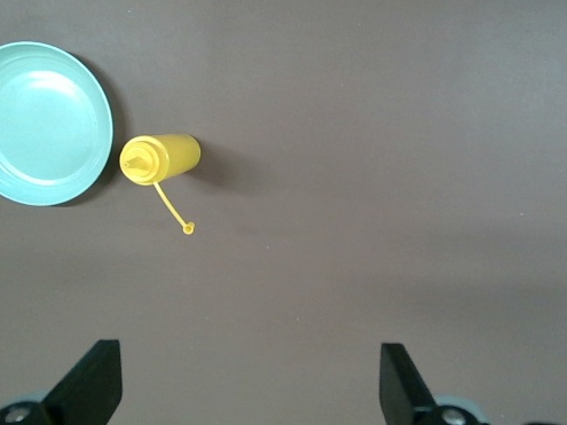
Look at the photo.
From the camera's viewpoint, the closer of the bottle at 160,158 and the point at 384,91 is the bottle at 160,158.
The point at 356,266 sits 57.7 centimeters from the camera.
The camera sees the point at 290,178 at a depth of 55.5 centimeters.
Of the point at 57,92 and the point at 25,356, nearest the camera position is the point at 57,92.
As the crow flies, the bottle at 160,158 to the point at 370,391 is 42.4 centimeters.
